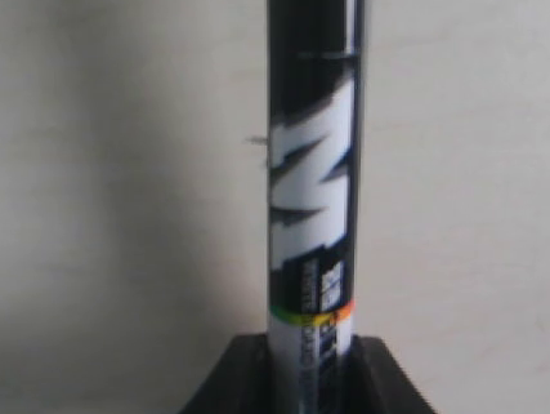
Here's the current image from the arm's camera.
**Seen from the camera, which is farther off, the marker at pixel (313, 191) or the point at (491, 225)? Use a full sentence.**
Between the marker at pixel (313, 191) and the point at (491, 225), the one lying at greater depth is the point at (491, 225).

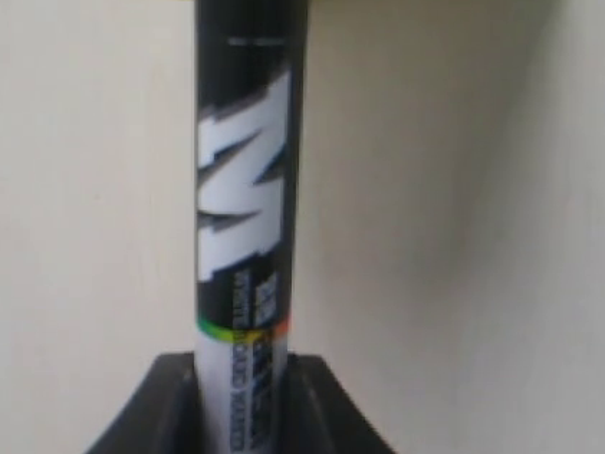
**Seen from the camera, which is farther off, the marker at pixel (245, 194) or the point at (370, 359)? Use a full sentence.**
Between the marker at pixel (245, 194) and the point at (370, 359), the one lying at greater depth is the point at (370, 359).

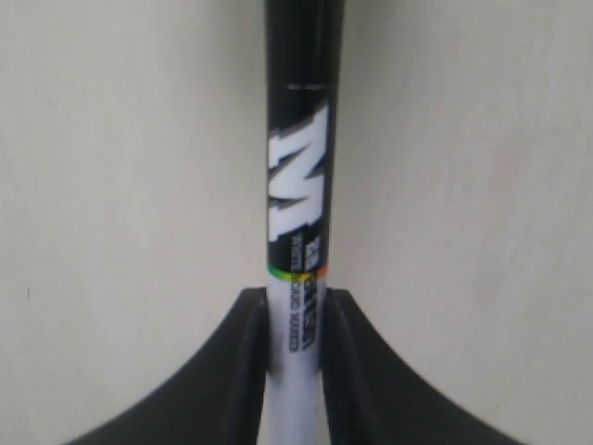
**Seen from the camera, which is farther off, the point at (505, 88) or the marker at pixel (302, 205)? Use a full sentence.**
Between the point at (505, 88) and the marker at pixel (302, 205), the one lying at greater depth is the point at (505, 88).

